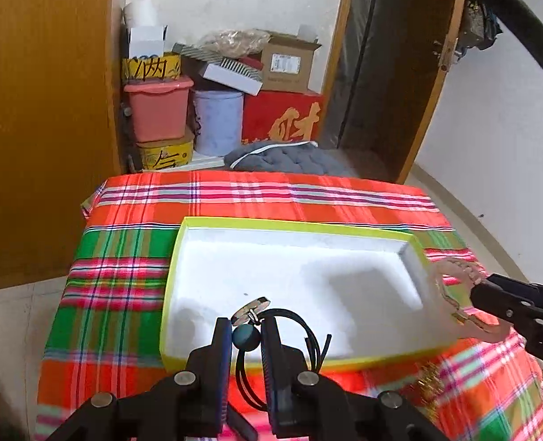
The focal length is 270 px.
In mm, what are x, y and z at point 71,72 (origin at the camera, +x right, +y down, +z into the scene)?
(-411, -339, 405)

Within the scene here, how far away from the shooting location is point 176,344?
0.190m

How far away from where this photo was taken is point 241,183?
0.391 metres

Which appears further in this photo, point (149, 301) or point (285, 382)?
point (149, 301)

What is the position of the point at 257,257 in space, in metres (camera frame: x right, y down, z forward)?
(-0.015, 0.039, 0.282)

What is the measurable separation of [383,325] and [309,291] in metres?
0.084

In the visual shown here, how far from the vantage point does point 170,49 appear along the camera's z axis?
83.5 centimetres

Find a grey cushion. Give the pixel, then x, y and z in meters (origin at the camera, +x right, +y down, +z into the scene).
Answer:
(287,157), at (0.057, -0.226, 0.957)

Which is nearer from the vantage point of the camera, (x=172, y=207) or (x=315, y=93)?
(x=172, y=207)

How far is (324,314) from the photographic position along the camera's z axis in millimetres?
241

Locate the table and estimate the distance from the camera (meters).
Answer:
[251, 192], 0.378 meters

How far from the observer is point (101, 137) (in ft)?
1.774

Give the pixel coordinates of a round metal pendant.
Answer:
(250,310)

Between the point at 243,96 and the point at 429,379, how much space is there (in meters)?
0.999

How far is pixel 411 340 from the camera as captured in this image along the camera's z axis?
0.233 metres

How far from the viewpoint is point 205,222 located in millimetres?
276

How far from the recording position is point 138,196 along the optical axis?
1.101 ft

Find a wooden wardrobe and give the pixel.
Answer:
(7, 99)

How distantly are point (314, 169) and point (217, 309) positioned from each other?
30.16 inches

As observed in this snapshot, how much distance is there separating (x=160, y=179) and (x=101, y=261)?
16.5 centimetres

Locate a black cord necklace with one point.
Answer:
(247,335)
